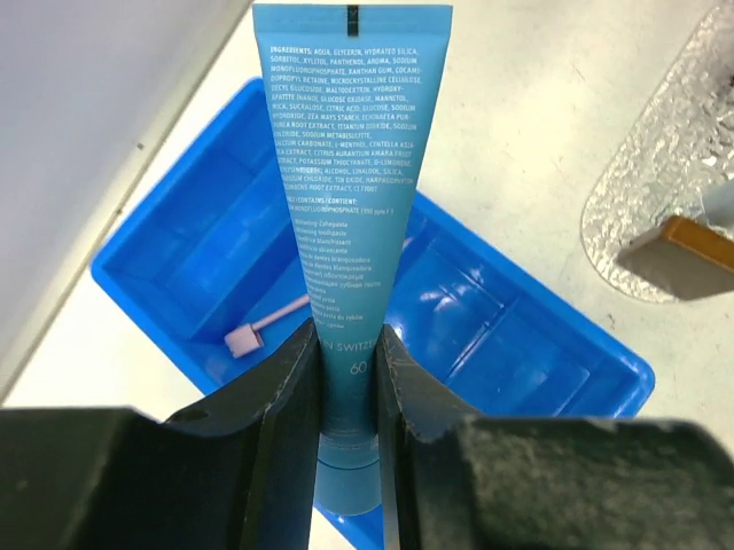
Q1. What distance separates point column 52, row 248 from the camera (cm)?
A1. About 43.8 cm from the camera.

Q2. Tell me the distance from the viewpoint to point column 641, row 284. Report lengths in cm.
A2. It's roughly 35.1 cm from the lens.

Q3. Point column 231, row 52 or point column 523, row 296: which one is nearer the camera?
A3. Point column 523, row 296.

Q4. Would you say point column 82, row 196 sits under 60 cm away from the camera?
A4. yes

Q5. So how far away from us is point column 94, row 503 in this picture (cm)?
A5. Roughly 3.0 cm from the viewpoint.

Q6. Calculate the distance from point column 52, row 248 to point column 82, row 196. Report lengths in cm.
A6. About 5.8 cm apart.

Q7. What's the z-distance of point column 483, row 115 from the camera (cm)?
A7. Its depth is about 39.8 cm.

